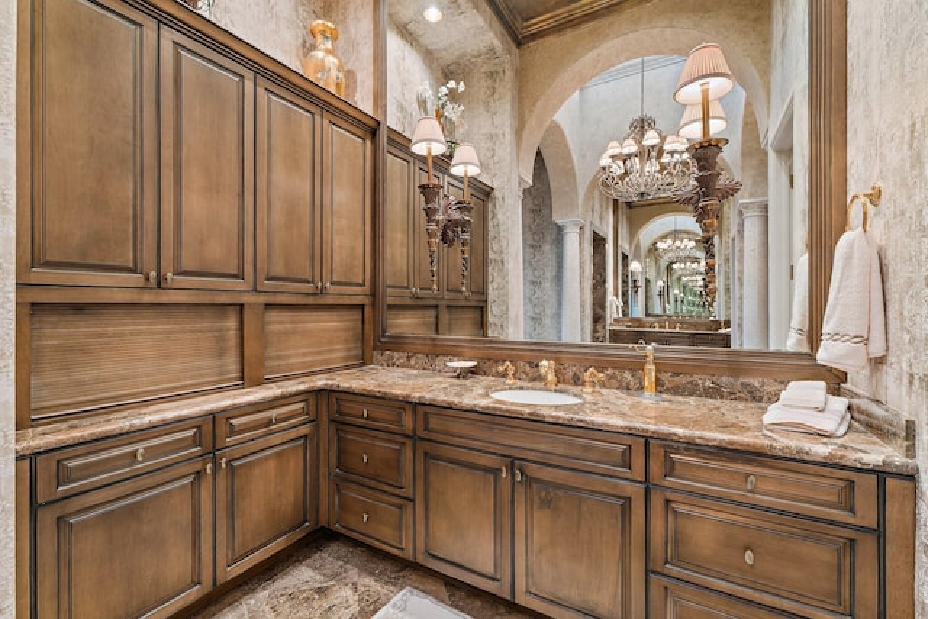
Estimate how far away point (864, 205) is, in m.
1.311
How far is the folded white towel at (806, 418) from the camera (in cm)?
133.8
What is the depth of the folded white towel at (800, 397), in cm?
142.7
